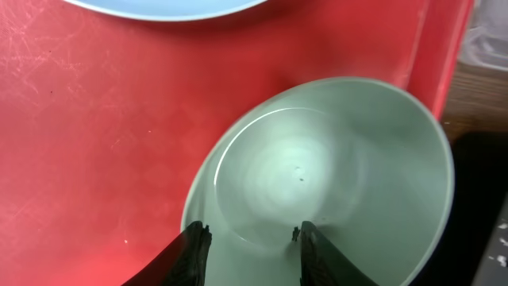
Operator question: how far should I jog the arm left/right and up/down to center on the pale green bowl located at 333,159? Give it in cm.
For the TCP to aim directly at the pale green bowl located at 333,159, the required in-plane correction is 4.4 centimetres right and 0.3 centimetres up.
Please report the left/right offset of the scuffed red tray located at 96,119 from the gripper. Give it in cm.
To be in line with the scuffed red tray located at 96,119, the fingertips should slide 7.2 centimetres left.
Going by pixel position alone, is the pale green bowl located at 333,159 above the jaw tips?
Yes.
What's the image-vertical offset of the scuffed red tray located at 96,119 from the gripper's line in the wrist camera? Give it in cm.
From the hand camera's perspective, the scuffed red tray located at 96,119 is offset from the gripper centerline by 3.1 centimetres up.
